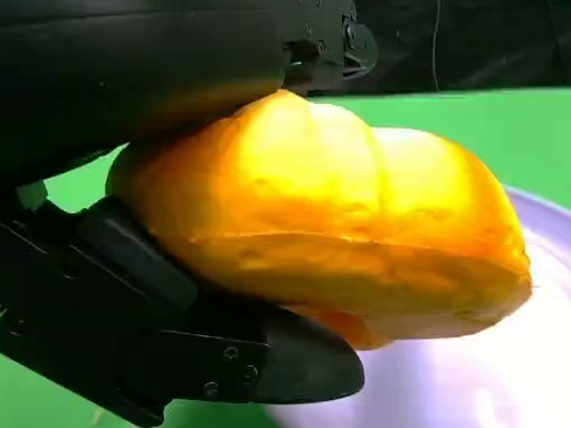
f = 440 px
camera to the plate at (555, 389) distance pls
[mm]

175 millimeters

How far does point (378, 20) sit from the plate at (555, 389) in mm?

798 millimeters

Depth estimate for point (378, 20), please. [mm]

834 millimeters

